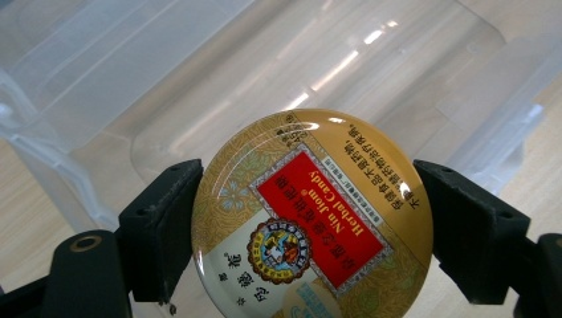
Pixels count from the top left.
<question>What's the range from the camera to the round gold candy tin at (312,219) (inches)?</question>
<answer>3.0 inches</answer>
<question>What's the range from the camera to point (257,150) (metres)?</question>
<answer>0.079 metres</answer>
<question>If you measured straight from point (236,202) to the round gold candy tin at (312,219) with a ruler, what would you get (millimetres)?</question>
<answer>21 millimetres</answer>
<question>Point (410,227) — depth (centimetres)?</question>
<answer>7.6 centimetres</answer>
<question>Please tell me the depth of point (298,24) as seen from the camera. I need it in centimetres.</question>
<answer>25.9 centimetres</answer>
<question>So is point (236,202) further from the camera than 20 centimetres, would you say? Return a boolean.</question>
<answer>false</answer>
